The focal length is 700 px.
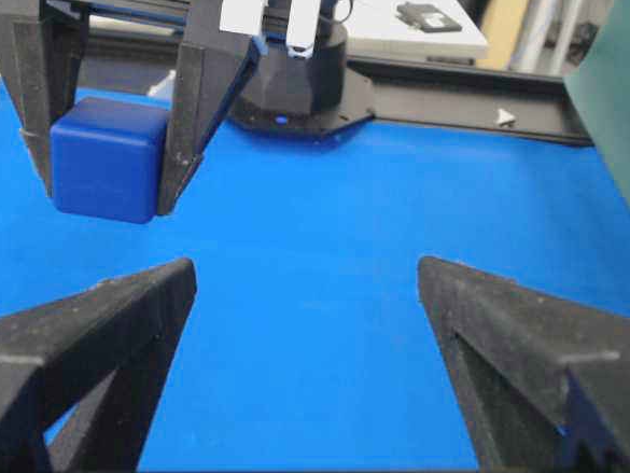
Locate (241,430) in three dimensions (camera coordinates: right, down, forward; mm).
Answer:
(-47, 125, 451)

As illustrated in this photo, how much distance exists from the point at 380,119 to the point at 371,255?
234mm

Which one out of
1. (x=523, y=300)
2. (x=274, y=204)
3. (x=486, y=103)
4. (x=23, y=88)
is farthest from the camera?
(x=486, y=103)

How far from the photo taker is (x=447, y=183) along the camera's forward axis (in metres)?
0.707

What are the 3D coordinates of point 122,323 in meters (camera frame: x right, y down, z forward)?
(-0.033, 0.015, 0.119)

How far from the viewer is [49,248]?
56.3cm

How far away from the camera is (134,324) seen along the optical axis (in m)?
0.124

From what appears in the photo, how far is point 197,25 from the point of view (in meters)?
0.247

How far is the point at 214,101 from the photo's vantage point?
0.831 feet

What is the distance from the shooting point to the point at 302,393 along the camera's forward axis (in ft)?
1.581

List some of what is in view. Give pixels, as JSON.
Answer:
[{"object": "block", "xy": [107, 174]}]

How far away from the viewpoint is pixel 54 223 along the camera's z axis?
0.589m

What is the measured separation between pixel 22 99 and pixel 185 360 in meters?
0.269

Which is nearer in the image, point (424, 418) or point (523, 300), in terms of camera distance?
point (523, 300)

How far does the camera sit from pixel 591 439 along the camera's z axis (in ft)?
0.287

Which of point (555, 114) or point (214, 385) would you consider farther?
point (555, 114)

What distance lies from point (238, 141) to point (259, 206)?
4.37 inches

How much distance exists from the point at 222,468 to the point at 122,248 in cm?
22.3
